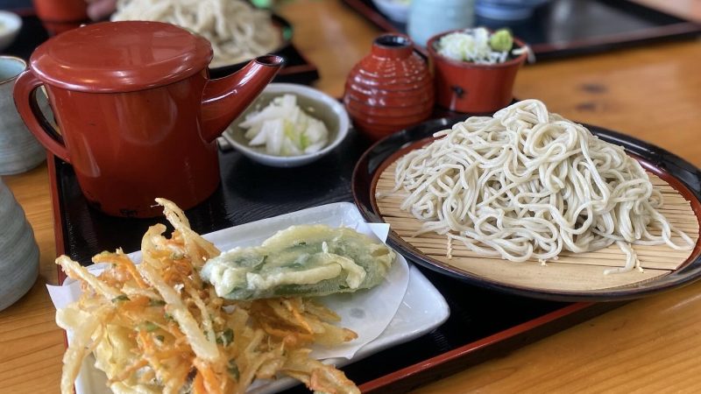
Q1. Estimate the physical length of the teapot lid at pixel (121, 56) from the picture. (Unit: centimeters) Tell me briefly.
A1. About 11.1 cm.

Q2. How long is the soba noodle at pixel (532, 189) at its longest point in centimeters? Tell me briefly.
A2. close to 19.9 cm

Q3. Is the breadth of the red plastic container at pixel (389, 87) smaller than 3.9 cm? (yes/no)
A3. no

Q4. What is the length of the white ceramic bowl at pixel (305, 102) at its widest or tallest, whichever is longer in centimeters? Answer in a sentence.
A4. I'd guess 9.8 cm.

